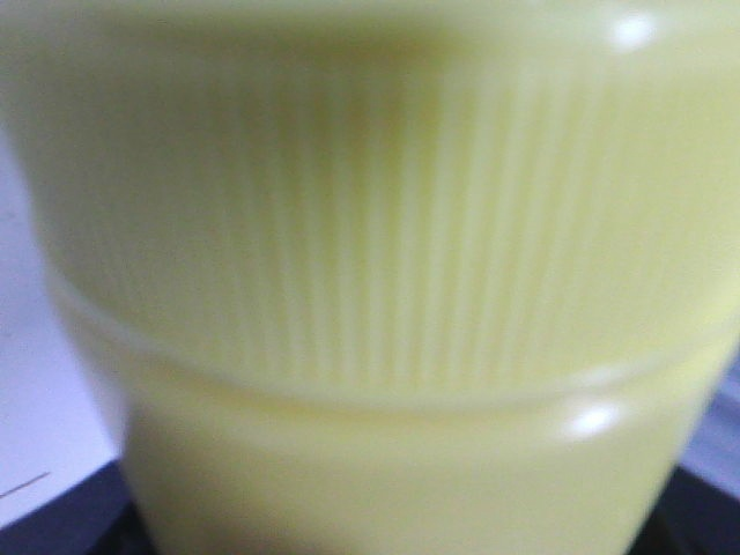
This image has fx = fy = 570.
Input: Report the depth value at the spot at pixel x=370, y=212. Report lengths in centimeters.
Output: 7.0 centimeters.
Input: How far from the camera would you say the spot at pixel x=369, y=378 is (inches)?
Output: 4.7 inches.
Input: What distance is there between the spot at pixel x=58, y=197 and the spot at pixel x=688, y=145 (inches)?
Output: 4.5 inches.
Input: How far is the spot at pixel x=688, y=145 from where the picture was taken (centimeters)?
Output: 9.9 centimeters.
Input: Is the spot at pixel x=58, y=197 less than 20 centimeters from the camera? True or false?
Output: True.
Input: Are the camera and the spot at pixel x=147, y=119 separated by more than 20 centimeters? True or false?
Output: False.
